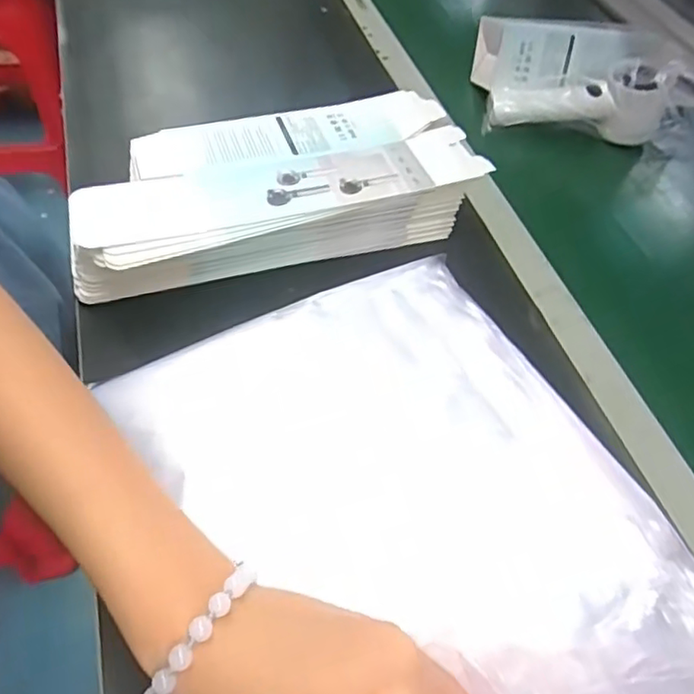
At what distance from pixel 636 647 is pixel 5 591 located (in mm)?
893

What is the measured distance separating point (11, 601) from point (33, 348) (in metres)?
0.81

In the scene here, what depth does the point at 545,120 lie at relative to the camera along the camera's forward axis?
53.9cm

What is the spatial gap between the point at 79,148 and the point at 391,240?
14.81 inches

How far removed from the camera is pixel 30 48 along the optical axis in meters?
1.13

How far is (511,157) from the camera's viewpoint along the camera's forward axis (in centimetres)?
56.7

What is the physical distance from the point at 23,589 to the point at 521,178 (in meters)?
0.88

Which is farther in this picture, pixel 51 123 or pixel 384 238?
pixel 51 123

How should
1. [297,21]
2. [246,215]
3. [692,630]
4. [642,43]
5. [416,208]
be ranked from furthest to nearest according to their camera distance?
[297,21] → [642,43] → [416,208] → [246,215] → [692,630]

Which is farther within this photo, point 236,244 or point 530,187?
point 530,187

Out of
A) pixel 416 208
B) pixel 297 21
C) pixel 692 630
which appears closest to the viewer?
pixel 692 630

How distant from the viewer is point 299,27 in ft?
2.14

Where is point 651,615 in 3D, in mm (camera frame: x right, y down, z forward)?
(142, 126, 283)

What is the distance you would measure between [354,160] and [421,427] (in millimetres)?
196

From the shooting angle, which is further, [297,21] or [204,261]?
[297,21]

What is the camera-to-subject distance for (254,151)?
16.84 inches

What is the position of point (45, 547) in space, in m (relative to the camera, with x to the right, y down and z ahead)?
(-0.442, 0.294, 0.886)

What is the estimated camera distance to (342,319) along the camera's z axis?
14.66 inches

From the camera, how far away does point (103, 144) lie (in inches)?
24.37

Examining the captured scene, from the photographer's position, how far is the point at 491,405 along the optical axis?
1.117 ft

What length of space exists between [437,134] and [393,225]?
0.08m

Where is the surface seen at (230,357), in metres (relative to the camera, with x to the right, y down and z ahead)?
(-0.068, 0.006, 0.353)

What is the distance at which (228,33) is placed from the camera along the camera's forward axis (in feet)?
2.24
